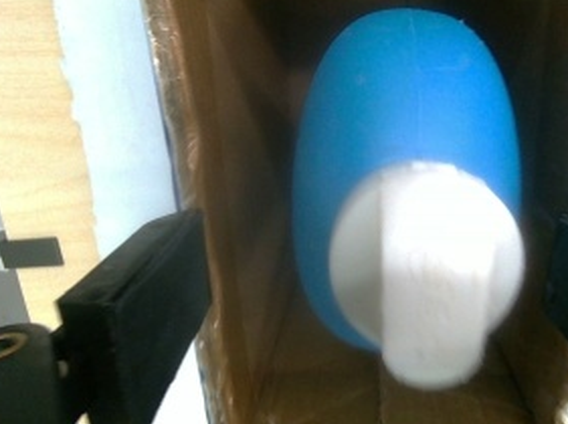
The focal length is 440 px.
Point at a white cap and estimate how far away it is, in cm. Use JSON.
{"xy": [427, 249], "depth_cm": 7.4}
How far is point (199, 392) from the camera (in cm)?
30.4
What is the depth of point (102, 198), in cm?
28.1
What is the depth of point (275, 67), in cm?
20.6
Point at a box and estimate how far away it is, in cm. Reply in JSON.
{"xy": [308, 400], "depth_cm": 14.1}
